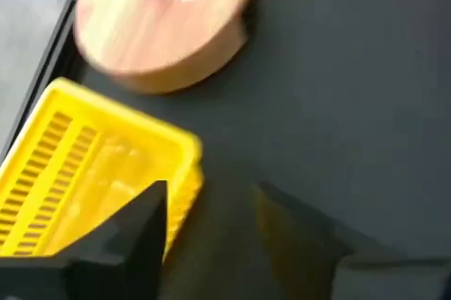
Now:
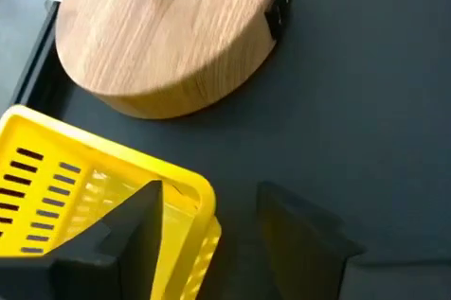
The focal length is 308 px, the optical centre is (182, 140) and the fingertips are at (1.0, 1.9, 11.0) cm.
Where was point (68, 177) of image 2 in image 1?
[88, 138]
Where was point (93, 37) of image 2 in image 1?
[108, 28]
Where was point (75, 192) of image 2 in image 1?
[91, 149]
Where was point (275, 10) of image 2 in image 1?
[249, 12]
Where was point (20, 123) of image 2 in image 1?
[57, 95]
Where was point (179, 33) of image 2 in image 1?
[176, 28]
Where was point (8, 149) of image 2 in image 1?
[47, 115]
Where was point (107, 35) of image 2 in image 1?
[120, 28]
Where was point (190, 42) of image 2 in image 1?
[184, 35]
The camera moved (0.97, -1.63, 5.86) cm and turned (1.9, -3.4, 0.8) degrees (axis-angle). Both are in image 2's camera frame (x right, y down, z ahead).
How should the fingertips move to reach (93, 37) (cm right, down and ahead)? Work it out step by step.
Match in image 1: (108, 28)
Lens distortion: small
Without the rotation = (108, 28) rotated by (-1.9, 3.4, -0.8) degrees = (126, 42)
Parallax in x = 126 - 93 = 33 px
Pixels from centre = 126 - 182 = -56 px
Depth = (focal length × move right - pixels from centre × move ahead) / parallax = (308 × 0.97 - (-56) × 5.86) / 33 = (298.76 - (-328.16)) / 33 = 626.92 / 33 = 19.0 cm
Right of the camera = (x - centre x) × depth / focal length = (93 - 182) × 19.0 / 308 = -5.5 cm
Down from the camera = (y - centre y) × depth / focal length = (37 - 140) × 19.0 / 308 = -6.4 cm
From the fingertips = (right, down, depth) - fingertips = (-5.5, -6.4, 19.0) - (1.0, 1.9, 11.0) = (-6.5, -8.3, 8.0) cm
Would closing now pinch that exact spot? no
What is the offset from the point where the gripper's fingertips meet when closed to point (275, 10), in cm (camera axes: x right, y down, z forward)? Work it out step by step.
Match in image 1: (249, 12)
Lens distortion: small, but there's too little parallax to triangulate reliably
Estimated depth ≈ 15.7 cm
Right of the camera = (x - centre x) × depth / focal length = (275 - 182) × 15.7 / 308 = 4.7 cm
Down from the camera = (y - centre y) × depth / focal length = (10 - 140) × 15.7 / 308 = -6.6 cm
From the fingertips = (right, down, depth) - fingertips = (4.7, -6.6, 15.7) - (1.0, 1.9, 11.0) = (3.7, -8.5, 4.7) cm
Would closing now pinch that exact spot? no
